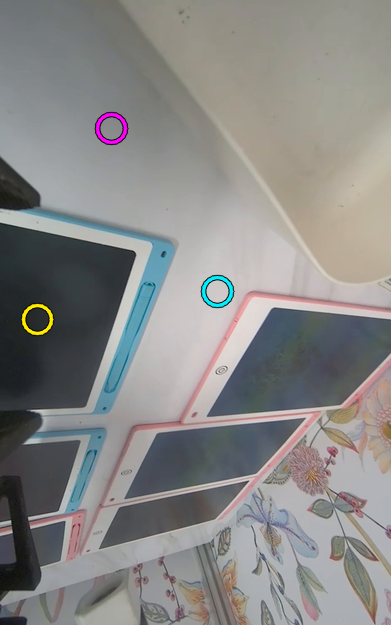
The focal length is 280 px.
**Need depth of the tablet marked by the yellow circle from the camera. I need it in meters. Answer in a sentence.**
I'd estimate 0.196 m.

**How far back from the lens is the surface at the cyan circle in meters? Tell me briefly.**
0.239 m, roughly.

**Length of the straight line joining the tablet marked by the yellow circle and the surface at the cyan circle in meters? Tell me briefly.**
0.131 m or so.

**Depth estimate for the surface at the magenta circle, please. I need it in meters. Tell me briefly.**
About 0.146 m from the camera.

